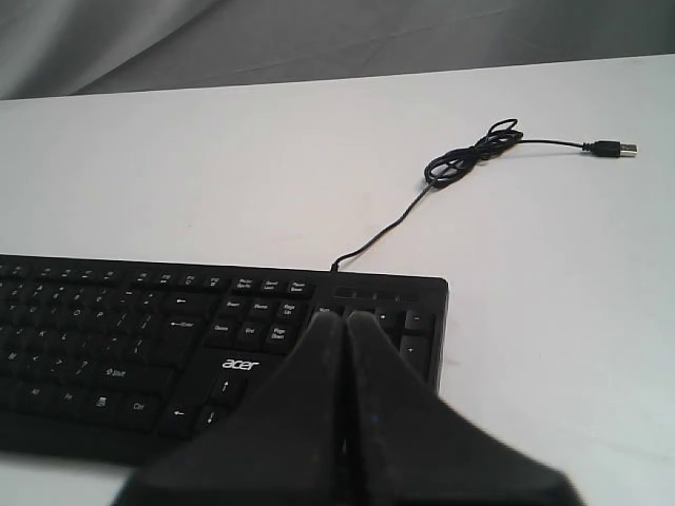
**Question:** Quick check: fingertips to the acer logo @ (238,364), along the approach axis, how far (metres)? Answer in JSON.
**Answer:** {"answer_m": 0.161}

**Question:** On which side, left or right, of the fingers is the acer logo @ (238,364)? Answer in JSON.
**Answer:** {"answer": "left"}

